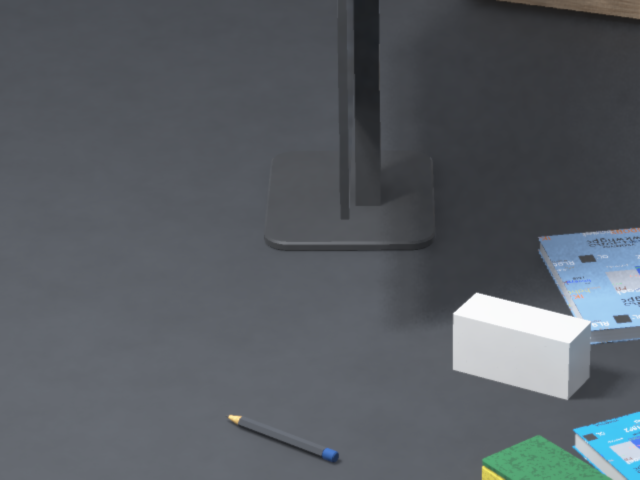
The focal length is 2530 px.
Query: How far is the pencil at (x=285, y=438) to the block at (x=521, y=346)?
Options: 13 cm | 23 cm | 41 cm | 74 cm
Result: 23 cm
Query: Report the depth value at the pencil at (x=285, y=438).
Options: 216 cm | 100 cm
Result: 216 cm
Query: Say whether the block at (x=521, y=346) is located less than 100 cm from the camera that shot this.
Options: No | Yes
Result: No
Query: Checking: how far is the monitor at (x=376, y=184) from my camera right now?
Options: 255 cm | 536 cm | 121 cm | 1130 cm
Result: 255 cm
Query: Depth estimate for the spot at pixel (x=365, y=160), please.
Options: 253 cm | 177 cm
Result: 253 cm
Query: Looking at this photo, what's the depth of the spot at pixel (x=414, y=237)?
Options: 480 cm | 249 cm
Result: 249 cm
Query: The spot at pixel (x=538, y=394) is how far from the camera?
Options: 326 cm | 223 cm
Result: 223 cm
